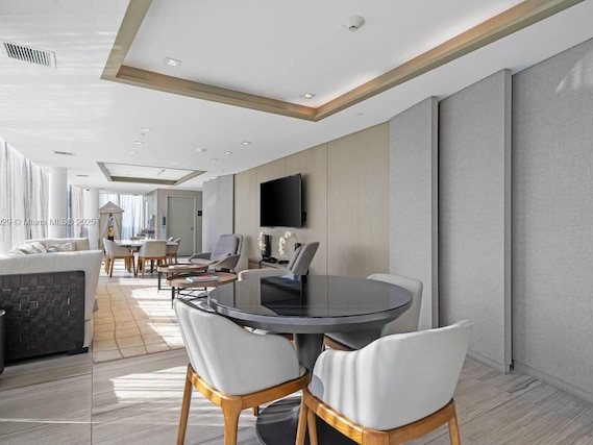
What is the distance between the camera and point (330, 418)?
1301 mm

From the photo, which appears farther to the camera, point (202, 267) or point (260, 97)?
point (202, 267)

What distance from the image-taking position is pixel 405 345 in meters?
1.15

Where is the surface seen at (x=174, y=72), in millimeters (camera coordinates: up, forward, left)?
(1403, 3200, 1140)

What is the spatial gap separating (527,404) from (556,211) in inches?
54.2

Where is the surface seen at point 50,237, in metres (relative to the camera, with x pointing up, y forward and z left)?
(-0.31, 7.40, 5.30)

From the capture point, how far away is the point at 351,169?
4.81 metres

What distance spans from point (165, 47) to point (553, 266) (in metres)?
3.45

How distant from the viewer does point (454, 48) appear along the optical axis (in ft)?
8.36

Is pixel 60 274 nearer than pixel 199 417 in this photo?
No

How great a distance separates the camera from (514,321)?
279 centimetres

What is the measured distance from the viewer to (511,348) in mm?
2781

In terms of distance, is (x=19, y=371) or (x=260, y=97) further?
(x=260, y=97)

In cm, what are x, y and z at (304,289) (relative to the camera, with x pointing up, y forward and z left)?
(-42, 215, -5)

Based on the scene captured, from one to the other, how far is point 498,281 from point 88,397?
10.5 feet

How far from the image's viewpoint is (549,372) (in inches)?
99.6

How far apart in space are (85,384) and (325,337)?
1824 millimetres

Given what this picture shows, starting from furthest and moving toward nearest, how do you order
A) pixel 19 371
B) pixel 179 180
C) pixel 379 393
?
pixel 179 180 > pixel 19 371 > pixel 379 393

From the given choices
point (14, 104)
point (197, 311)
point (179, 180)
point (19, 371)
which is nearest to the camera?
point (197, 311)

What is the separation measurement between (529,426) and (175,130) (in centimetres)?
475

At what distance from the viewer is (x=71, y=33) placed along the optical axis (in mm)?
2287

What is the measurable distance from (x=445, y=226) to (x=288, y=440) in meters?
2.44

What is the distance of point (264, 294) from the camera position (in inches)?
78.1
